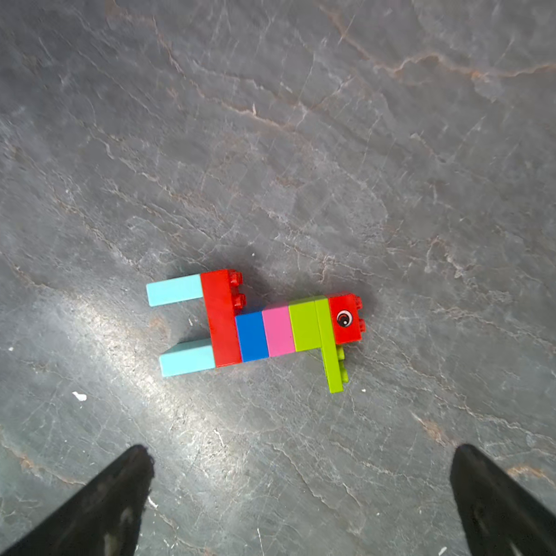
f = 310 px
remaining stroke from the fingertips to the giraffe at pixel (258, 327) - 5 in
